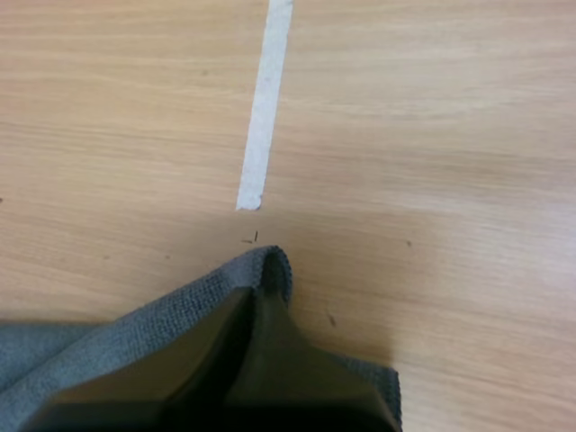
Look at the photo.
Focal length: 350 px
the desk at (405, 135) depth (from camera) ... 5.7 inches.
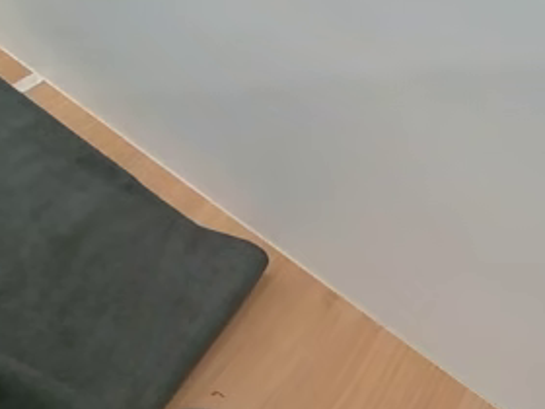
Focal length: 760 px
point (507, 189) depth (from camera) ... 19.5 inches.
